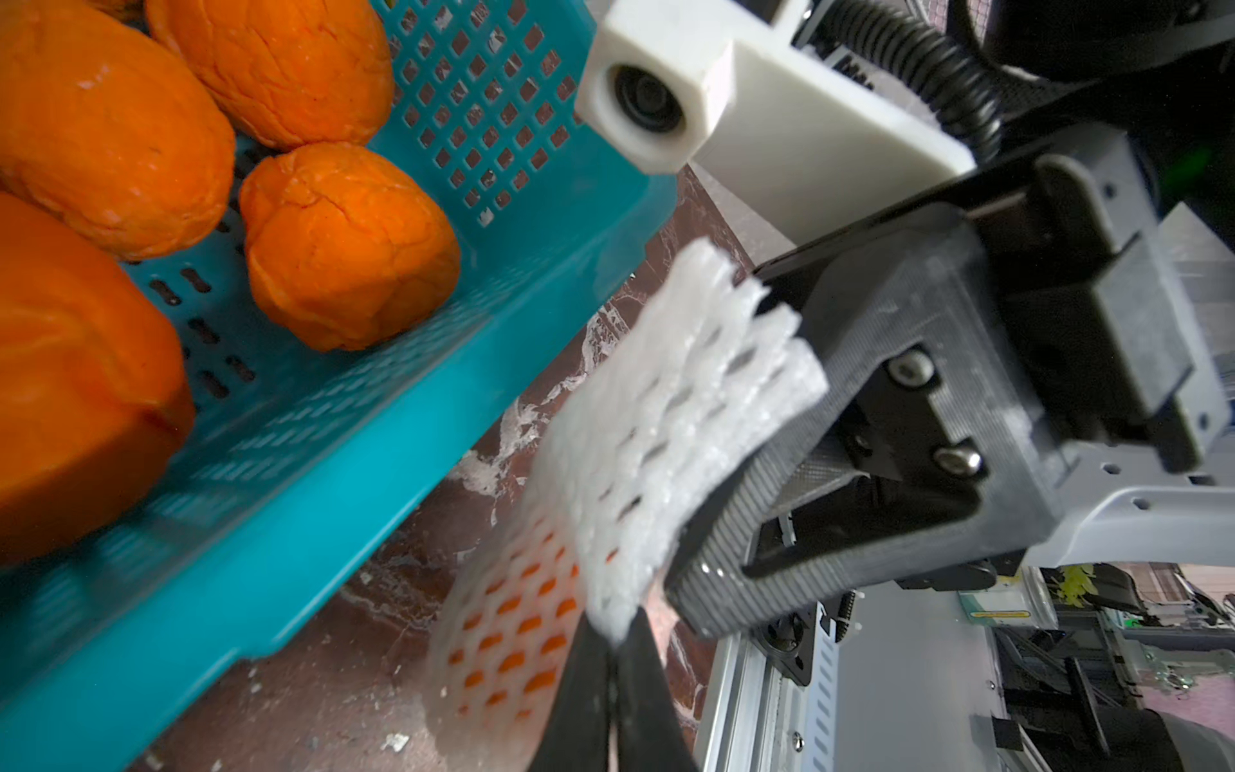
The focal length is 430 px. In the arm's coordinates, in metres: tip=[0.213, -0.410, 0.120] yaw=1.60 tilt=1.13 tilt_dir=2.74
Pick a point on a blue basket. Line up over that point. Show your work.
Blue basket: at (319, 513)
Going straight down, the gripper lands at: (615, 629)
Gap right in the image: about -0.061 m
Gap up in the image: about 0.015 m
Image right, in the arm's axes = (cos(yaw), sin(yaw)) = (cos(1.60), sin(1.60)) = (-0.029, 1.000)
Image up, in the arm's axes = (-sin(yaw), cos(yaw)) = (-1.000, -0.029)
Move = gap right * image right + gap up * image up = -0.061 * (-0.029, 1.000) + 0.015 * (-1.000, -0.029) = (-0.013, -0.061) m
Goal = tip + move = (0.213, -0.410) + (-0.013, -0.061) = (0.200, -0.471) m
Length of the move = sqrt((-0.013)^2 + (-0.061)^2) = 0.062 m
Lined up already (within 0.02 m)? 0.062 >= 0.02, so no
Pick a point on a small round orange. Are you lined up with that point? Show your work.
Small round orange: at (349, 239)
Going straight down, the gripper lands at: (615, 629)
Gap right in the image: about -0.068 m
Gap up in the image: about 0.094 m
Image right, in the arm's axes = (cos(yaw), sin(yaw)) = (cos(1.60), sin(1.60)) = (-0.029, 1.000)
Image up, in the arm's axes = (-sin(yaw), cos(yaw)) = (-1.000, -0.029)
Move = gap right * image right + gap up * image up = -0.068 * (-0.029, 1.000) + 0.094 * (-1.000, -0.029) = (-0.092, -0.071) m
Goal = tip + move = (0.213, -0.410) + (-0.092, -0.071) = (0.121, -0.481) m
Length of the move = sqrt((-0.092)^2 + (-0.071)^2) = 0.116 m
Lined up (within 0.02 m)? 0.116 >= 0.02, so no
